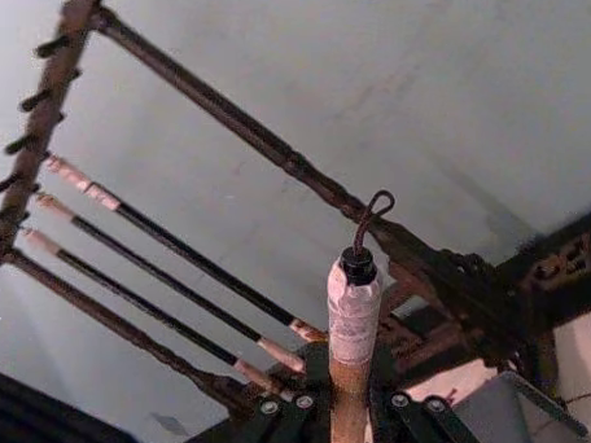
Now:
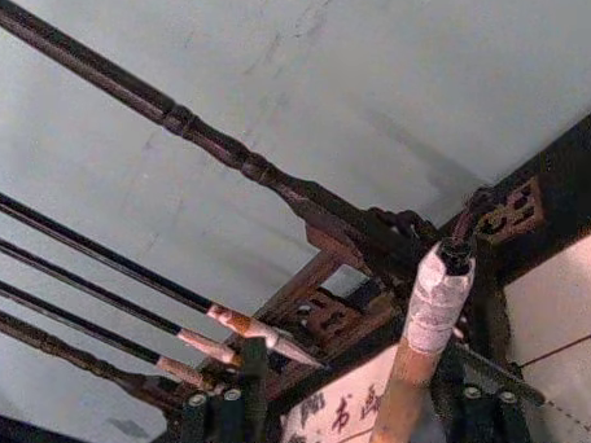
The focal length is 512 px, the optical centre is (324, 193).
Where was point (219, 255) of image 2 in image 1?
[284, 272]
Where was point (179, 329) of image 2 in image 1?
[259, 337]
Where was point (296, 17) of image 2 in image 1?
[387, 76]
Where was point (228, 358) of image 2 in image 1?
[299, 366]
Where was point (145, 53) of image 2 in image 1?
[250, 94]
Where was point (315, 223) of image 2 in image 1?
[397, 259]
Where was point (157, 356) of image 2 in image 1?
[235, 359]
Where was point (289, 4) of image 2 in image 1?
[383, 65]
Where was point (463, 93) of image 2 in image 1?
[528, 152]
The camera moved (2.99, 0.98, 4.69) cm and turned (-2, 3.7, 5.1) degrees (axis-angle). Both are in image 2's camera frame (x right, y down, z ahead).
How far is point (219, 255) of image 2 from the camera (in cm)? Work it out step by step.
Same point in image 1: (284, 272)
Lens distortion: small
With the camera's turn undone = (284, 272) rotated by (2, -3.7, -5.1) degrees = (257, 259)
Disparity in x = 257 - 219 = 38 px
Pixels from centre = 257 - 324 = -67 px
Depth = (focal length · move right - pixels from centre · move ahead) / disparity = (512 · 2.99 - (-67) · 4.69) / 38 = (1530.88 - (-314.23)) / 38 = 1845.11 / 38 = 48.6 cm
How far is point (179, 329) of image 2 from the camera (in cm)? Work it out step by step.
Same point in image 1: (259, 337)
Lens distortion: small
With the camera's turn undone = (259, 337) rotated by (2, -3.7, -5.1) degrees = (238, 326)
Disparity in x = 238 - 179 = 59 px
Pixels from centre = 238 - 324 = -86 px
Depth = (focal length · move right - pixels from centre · move ahead) / disparity = (512 · 2.99 - (-86) · 4.69) / 59 = (1530.88 - (-403.34)) / 59 = 1934.22 / 59 = 32.8 cm
